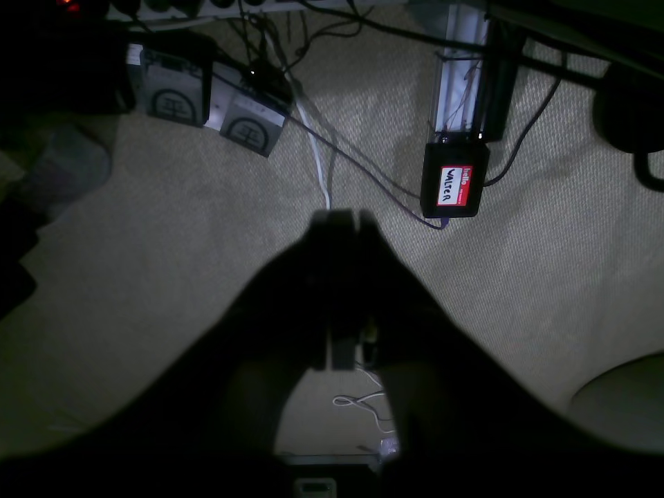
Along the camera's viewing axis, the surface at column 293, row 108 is 65cm out.
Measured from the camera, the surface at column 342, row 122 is 66cm away.
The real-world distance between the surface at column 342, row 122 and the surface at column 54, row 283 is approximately 77cm.
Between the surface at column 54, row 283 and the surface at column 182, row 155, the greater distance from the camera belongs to the surface at column 54, row 283.
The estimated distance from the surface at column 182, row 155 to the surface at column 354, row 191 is 33cm.
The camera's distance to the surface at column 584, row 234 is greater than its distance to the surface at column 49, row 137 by 17cm.
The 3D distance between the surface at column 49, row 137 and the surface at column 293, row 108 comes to 40cm.
